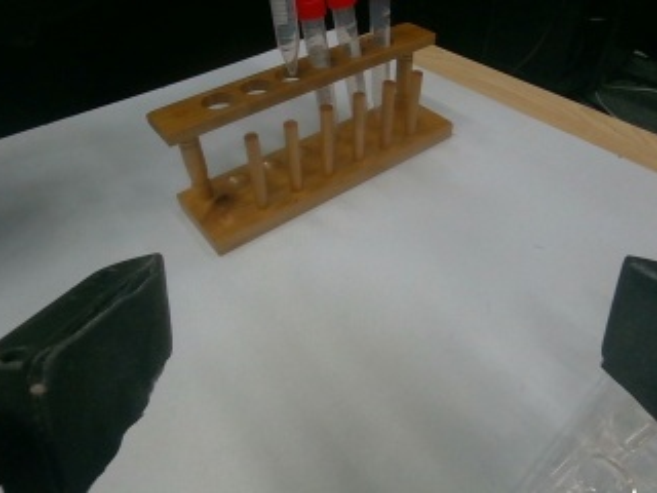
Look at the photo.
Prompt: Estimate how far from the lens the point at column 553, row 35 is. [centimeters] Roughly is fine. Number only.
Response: 137

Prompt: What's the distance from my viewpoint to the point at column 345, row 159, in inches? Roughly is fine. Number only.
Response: 14

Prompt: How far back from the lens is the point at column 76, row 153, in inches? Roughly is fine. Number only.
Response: 17

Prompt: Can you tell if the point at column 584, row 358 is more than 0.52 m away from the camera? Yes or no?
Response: No

